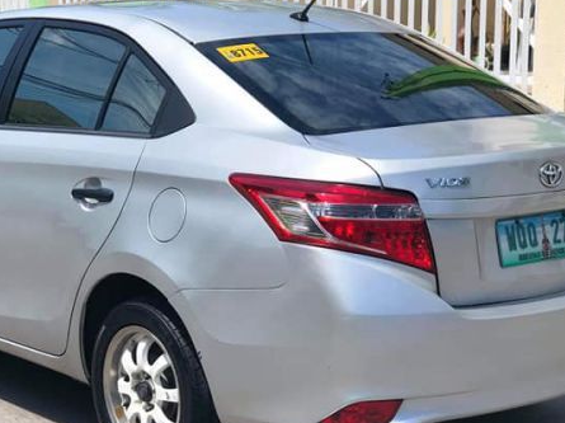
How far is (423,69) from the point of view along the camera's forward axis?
542cm

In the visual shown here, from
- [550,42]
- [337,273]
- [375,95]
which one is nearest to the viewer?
[337,273]

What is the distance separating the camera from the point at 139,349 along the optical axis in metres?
4.88

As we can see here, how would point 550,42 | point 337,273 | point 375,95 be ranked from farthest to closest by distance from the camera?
1. point 550,42
2. point 375,95
3. point 337,273

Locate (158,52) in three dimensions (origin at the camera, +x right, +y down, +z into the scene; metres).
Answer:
(-0.46, -0.59, 5.09)

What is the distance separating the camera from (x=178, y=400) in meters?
4.72

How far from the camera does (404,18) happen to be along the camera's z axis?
11.4 m

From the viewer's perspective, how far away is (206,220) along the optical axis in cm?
456

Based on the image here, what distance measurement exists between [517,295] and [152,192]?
1284 millimetres

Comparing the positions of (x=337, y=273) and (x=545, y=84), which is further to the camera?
(x=545, y=84)

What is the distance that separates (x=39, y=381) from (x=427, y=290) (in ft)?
8.27

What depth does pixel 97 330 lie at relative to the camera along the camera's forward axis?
512cm

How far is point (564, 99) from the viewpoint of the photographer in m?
9.64

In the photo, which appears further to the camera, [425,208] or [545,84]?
[545,84]

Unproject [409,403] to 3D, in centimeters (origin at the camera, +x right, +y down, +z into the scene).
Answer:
(39, 60, 432)

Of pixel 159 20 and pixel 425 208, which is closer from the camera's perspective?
pixel 425 208

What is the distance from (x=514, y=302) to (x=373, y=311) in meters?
0.56

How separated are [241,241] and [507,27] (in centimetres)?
776

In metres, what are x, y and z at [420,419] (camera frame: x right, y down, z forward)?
(0.43, 0.65, 4.33)

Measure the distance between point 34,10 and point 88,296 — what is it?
145 centimetres

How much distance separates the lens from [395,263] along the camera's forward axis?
429 cm

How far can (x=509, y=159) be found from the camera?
454 centimetres

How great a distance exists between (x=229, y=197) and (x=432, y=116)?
0.92 meters
